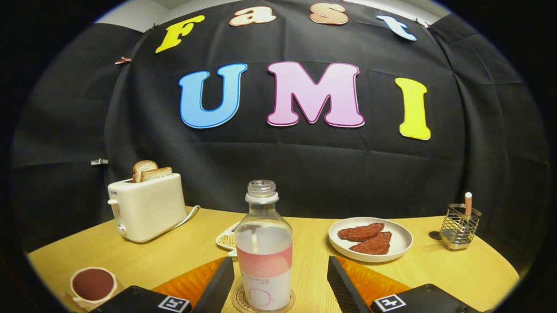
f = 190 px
ok so the toaster near (147, 205) and the bottle near (263, 250), which one is further away from the camera in this shot
Answer: toaster
Let me know the depth of the small dish near (226, 238). Use cm.
Answer: 33.4
So how far away from us is the plate near (399, 240) in this picture? Use cm.
Answer: 30.9
